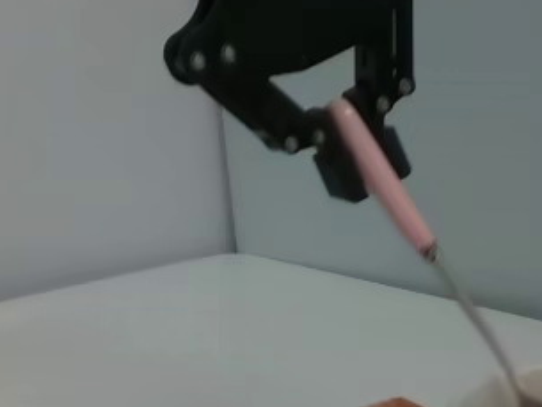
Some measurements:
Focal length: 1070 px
> What distance is pixel (219, 217) from the camera at?
Roughly 1.003 metres
> Please report how much more distance separates the camera from pixel (61, 36) than from pixel (135, 358).
Roughly 0.218 metres
> Estimate the distance between the camera and pixel (310, 7).
Roughly 0.328 metres
> Which is nearest the camera out of pixel (498, 23) and pixel (155, 167)?
Pixel (498, 23)
